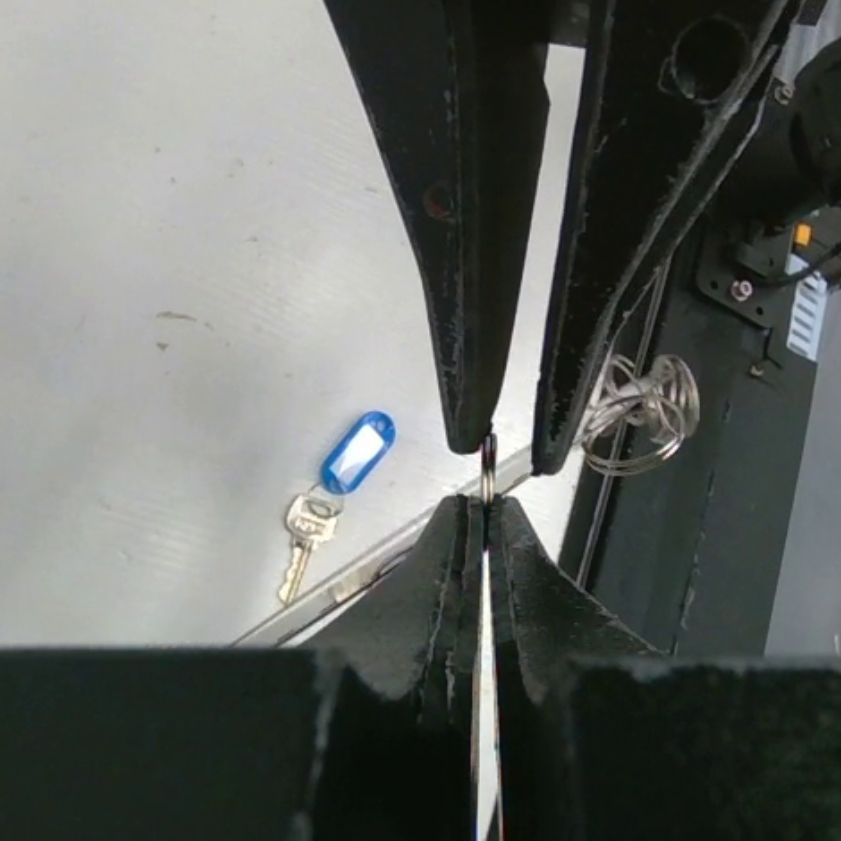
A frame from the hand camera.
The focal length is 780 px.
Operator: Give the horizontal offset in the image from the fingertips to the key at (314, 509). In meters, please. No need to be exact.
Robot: 0.09 meters left
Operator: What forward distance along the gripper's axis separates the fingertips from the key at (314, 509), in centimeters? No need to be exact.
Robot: about 13 centimeters
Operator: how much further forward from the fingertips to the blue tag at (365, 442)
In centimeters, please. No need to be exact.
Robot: about 16 centimeters
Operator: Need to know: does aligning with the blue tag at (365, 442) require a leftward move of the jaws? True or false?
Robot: true
